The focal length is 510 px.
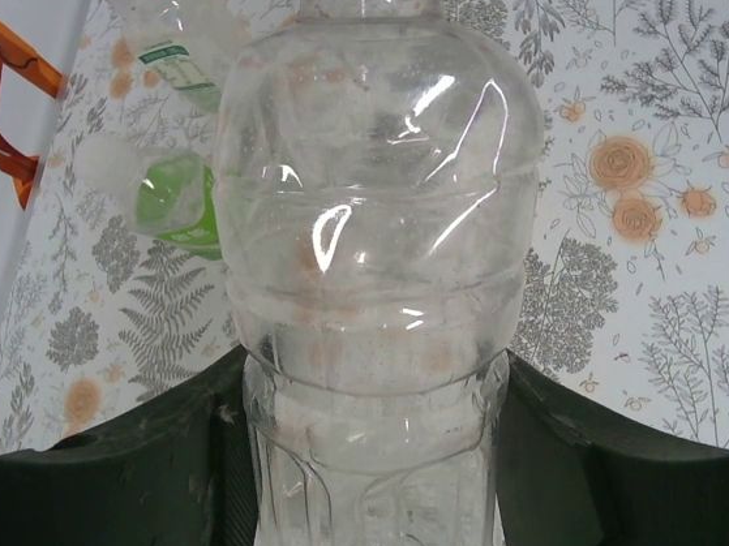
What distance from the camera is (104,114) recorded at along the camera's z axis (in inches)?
20.93

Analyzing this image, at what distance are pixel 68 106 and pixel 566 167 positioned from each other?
1.681 ft

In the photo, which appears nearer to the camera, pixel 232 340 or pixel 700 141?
pixel 700 141

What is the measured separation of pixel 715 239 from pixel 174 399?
1.139ft

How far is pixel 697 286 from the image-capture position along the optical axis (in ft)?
1.046

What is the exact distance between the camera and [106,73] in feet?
1.787

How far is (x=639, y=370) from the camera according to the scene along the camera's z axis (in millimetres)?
319

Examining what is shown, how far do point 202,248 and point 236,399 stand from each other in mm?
286

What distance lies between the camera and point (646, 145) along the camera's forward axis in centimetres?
34.8

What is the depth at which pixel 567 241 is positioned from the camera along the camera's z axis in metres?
0.351

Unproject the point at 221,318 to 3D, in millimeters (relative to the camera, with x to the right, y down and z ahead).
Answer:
(-121, 39, 431)

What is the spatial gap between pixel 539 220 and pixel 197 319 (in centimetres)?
28.8

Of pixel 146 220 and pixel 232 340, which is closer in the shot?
pixel 146 220

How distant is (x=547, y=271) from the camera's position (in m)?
0.352

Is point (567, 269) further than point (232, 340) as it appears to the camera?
No

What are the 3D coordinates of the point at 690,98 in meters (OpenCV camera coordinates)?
(0.223, -0.120, 0.345)

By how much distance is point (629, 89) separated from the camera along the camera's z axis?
36.1 centimetres
